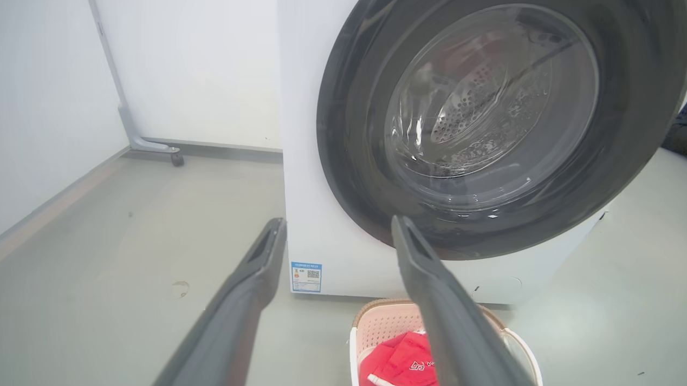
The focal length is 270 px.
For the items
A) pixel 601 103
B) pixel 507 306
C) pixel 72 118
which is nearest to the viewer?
pixel 601 103

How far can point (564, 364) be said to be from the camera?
564 millimetres

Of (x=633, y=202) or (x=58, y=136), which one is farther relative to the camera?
(x=633, y=202)

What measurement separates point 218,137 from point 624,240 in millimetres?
1677

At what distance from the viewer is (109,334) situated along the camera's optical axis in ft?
1.775

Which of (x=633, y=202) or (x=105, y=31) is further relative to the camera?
(x=633, y=202)

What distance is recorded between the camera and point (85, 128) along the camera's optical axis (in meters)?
0.889

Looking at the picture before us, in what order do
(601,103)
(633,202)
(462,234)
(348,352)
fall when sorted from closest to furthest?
(601,103) < (462,234) < (348,352) < (633,202)

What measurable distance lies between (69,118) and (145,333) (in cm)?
76.1

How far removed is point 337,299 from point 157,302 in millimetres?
435

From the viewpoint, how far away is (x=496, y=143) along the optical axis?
42.6cm

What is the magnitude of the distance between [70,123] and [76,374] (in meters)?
0.774

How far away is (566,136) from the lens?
0.368 metres

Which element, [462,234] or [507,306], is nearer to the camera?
[462,234]

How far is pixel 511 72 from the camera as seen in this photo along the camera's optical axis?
365 millimetres

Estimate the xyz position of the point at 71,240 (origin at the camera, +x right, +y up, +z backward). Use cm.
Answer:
(-80.7, -13.8, -74.7)

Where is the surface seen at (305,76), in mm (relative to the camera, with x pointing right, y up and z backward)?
(-50, 153, -354)

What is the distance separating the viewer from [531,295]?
0.636 m

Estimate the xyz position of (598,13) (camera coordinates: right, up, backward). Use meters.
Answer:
(0.277, 0.196, -0.278)

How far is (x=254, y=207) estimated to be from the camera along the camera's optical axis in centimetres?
95.4

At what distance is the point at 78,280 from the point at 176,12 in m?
0.840

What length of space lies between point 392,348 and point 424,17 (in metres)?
0.565

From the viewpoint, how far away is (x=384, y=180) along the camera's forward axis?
42.8 cm
